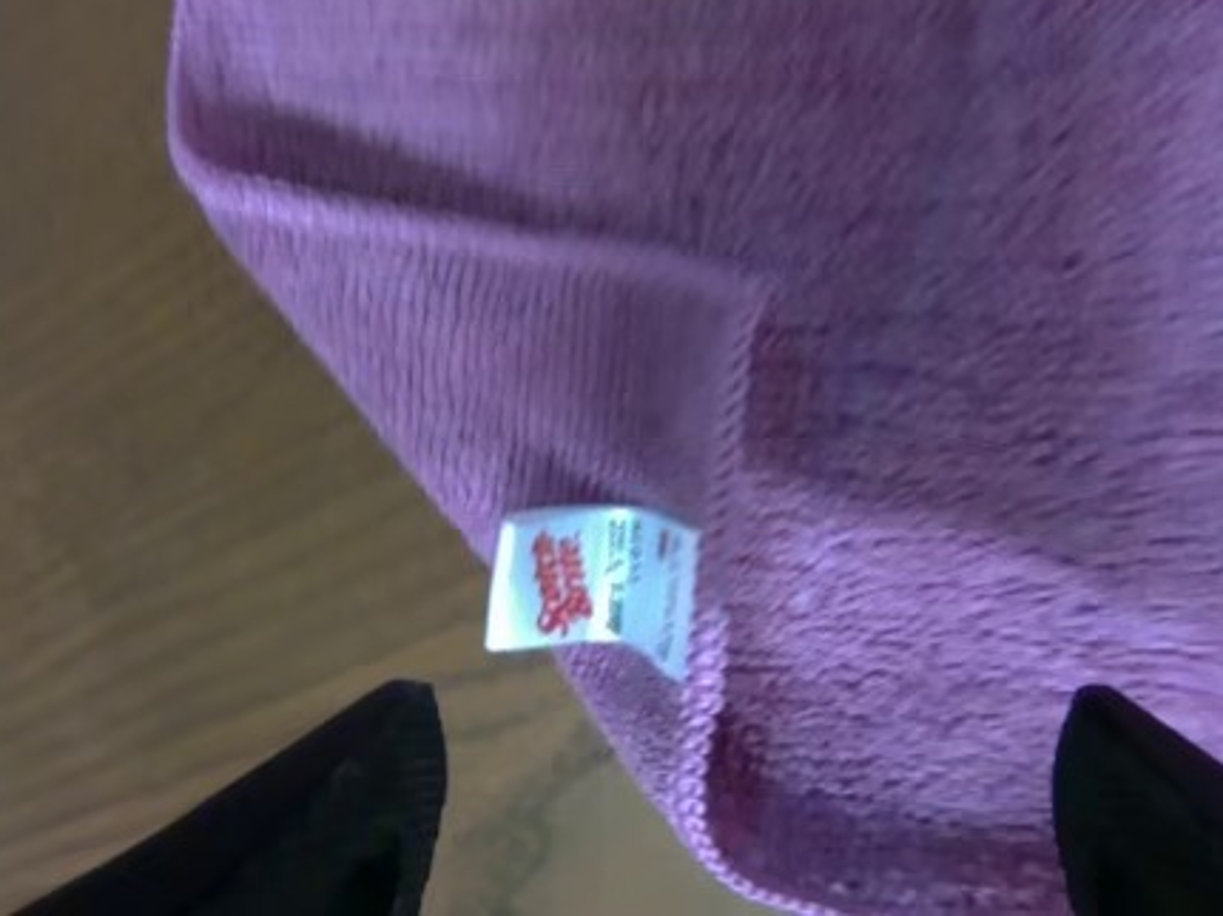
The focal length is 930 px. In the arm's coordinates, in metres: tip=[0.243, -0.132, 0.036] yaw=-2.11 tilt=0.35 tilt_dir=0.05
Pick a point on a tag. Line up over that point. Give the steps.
Tag: at (593, 561)
Where the gripper would land: (794, 580)
Gap right in the picture ≈ -0.027 m
Gap up in the picture ≈ 0.005 m
Picture right, in the arm's axes = (cos(yaw), sin(yaw)) = (cos(-2.11), sin(-2.11)) = (-0.513, -0.858)
Picture up, in the arm's axes = (-sin(yaw), cos(yaw)) = (0.858, -0.513)
Move = gap right × picture right + gap up × picture up = -0.027 × (-0.513, -0.858) + 0.005 × (0.858, -0.513) = (0.018, 0.021) m
Target = tip + move = (0.243, -0.132) + (0.018, 0.021) = (0.261, -0.111) m
Length of the move = √(0.018² + 0.021²) = 0.028 m
Lined up to begin with (within 0.02 m)? 0.028 ≥ 0.02, so no
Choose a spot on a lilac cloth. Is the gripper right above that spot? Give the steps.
Lilac cloth: at (1022, 246)
Where the gripper would land: (794, 580)
Gap right in the picture ≈ 0.031 m
Gap up in the picture ≈ 0.050 m
Picture right, in the arm's axes = (cos(yaw), sin(yaw)) = (cos(-2.11), sin(-2.11)) = (-0.513, -0.858)
Picture up, in the arm's axes = (-sin(yaw), cos(yaw)) = (0.858, -0.513)
Move = gap right × picture right + gap up × picture up = 0.031 × (-0.513, -0.858) + 0.050 × (0.858, -0.513) = (0.027, -0.052) m
Target = tip + move = (0.243, -0.132) + (0.027, -0.052) = (0.270, -0.184) m
Length of the move = √(0.027² + (-0.052)²) = 0.059 m
Lined up (within 0.02 m)? 0.059 ≥ 0.02, so no
